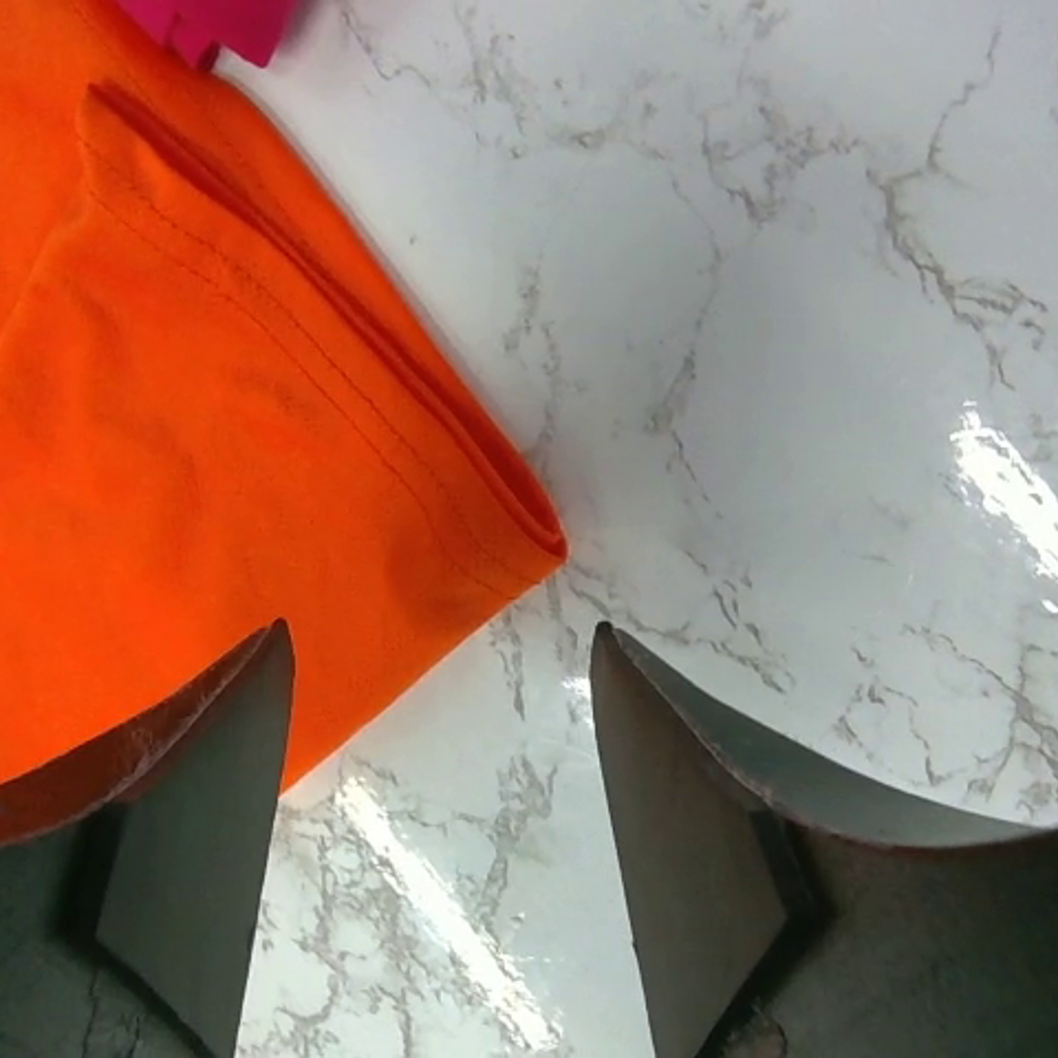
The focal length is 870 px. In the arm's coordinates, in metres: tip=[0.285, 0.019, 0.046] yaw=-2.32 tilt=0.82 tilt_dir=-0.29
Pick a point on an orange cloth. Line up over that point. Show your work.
Orange cloth: pixel (104, 408)
Spot straight below the gripper: (510, 609)
Offset right in the image ≈ -0.106 m
Offset up in the image ≈ 0.042 m
Image right, in the arm's axes = (cos(yaw), sin(yaw)) = (cos(-2.32), sin(-2.32)) = (-0.681, -0.732)
Image up, in the arm's axes = (-sin(yaw), cos(yaw)) = (0.732, -0.681)
Move = offset right × image right + offset up × image up = -0.106 × (-0.681, -0.732) + 0.042 × (0.732, -0.681) = (0.103, 0.049) m
Goal = tip + move = (0.285, 0.019) + (0.103, 0.049) = (0.388, 0.068) m
Distance to move = √(0.103² + 0.049²) = 0.114 m
Lined up before the move (within 0.02 m)? 0.114 ≥ 0.02, so no
